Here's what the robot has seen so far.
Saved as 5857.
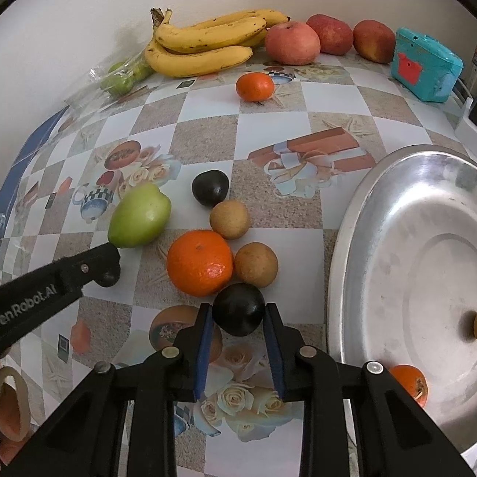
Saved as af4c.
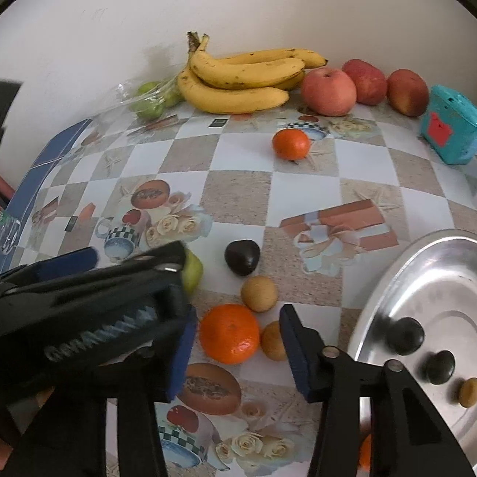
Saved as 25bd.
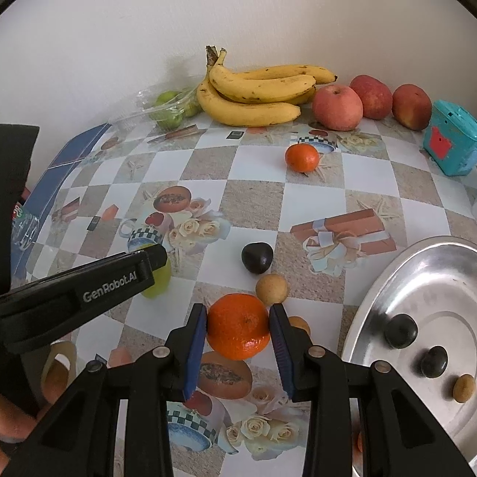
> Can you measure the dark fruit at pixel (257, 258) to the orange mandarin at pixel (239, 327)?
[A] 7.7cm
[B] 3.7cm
A
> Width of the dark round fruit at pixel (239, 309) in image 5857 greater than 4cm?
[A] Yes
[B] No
B
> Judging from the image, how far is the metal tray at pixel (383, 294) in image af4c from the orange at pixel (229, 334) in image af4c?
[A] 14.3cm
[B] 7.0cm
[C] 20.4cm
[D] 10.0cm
D
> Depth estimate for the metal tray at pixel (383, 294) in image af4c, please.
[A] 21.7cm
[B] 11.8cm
B
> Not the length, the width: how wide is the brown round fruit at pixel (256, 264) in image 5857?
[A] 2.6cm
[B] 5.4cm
A
